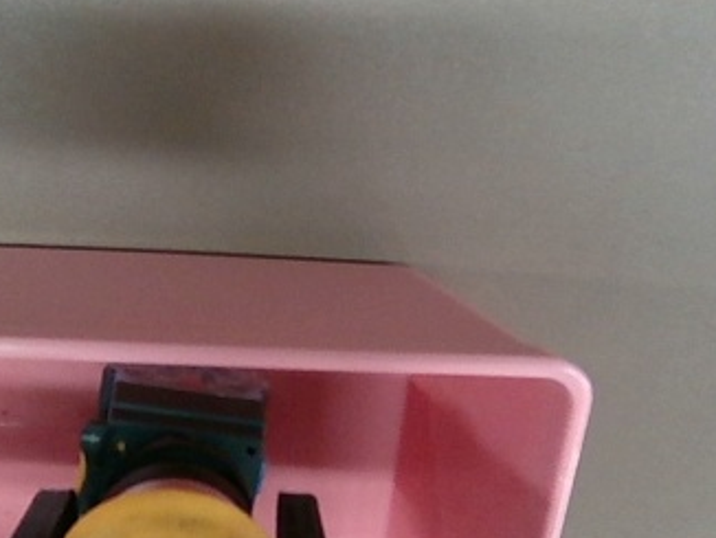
does point (365, 113) sit further than 20 in away from the lens
(A) Yes
(B) No
Answer: (B)
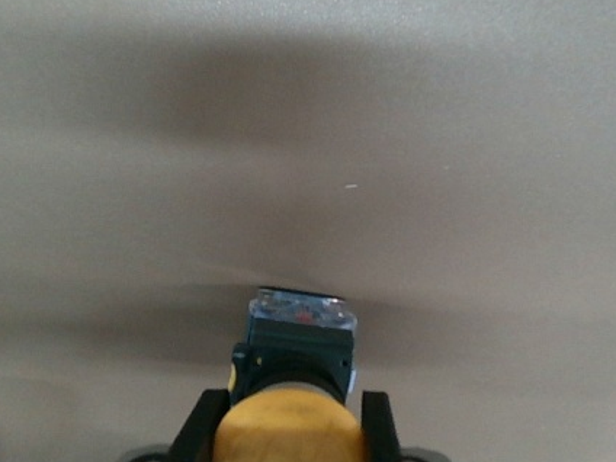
does the yellow button located at (289, 459) sit further than 11 in away from the lens
(A) Yes
(B) No
Answer: (B)
